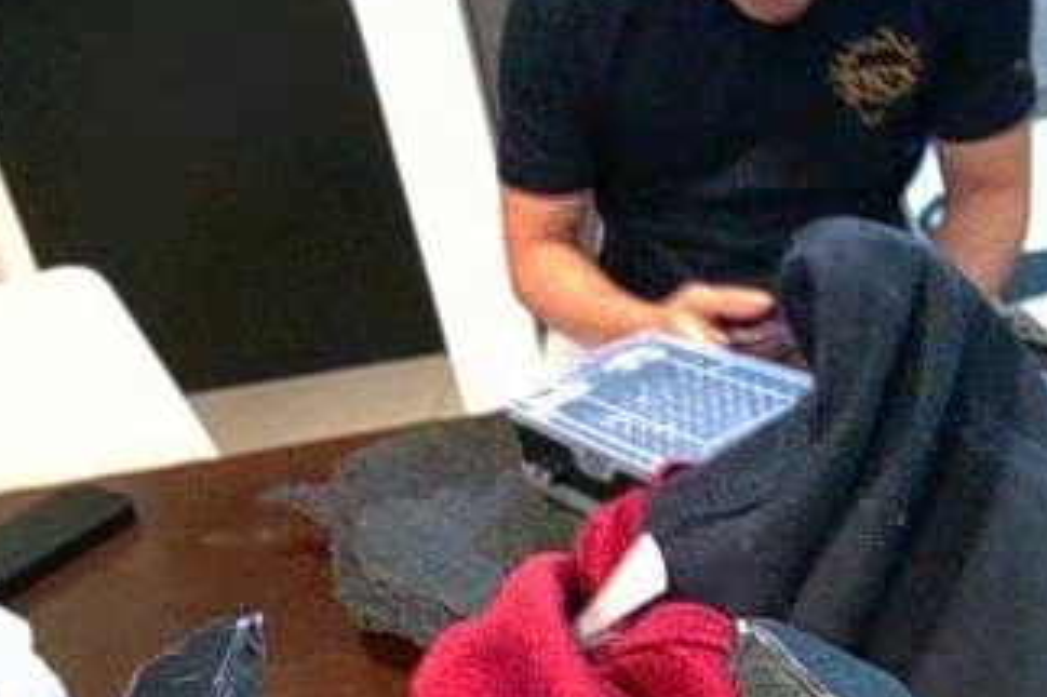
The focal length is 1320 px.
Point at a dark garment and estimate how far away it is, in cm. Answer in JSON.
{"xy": [928, 59], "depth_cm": 101.6}
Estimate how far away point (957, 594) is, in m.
0.202
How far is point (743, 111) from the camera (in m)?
1.045
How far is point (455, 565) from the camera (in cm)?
55.1
